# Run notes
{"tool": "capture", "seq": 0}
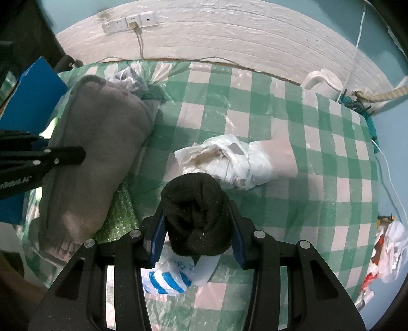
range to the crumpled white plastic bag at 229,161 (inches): 5.2
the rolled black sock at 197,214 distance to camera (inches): 3.7
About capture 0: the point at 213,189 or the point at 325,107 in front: point at 213,189
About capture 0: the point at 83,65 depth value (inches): 28.7
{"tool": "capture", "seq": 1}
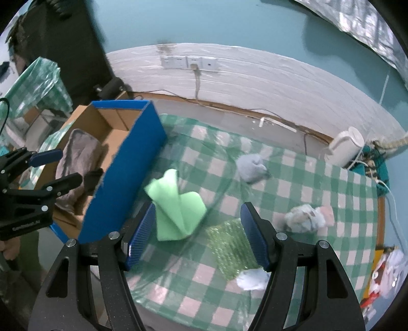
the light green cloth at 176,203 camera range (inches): 10.8
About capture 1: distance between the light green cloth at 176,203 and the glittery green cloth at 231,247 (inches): 4.9
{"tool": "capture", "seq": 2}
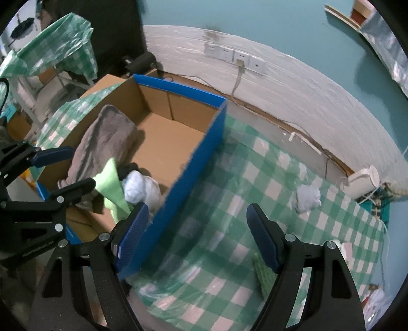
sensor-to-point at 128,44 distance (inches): 28.1
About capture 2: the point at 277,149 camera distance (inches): 11.9
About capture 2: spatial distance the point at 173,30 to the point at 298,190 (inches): 38.6
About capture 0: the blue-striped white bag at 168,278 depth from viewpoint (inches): 3.8
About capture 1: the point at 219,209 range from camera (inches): 11.2
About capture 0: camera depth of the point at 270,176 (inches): 5.4
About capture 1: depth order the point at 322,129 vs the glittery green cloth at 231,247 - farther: point at 322,129
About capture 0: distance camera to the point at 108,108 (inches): 5.2
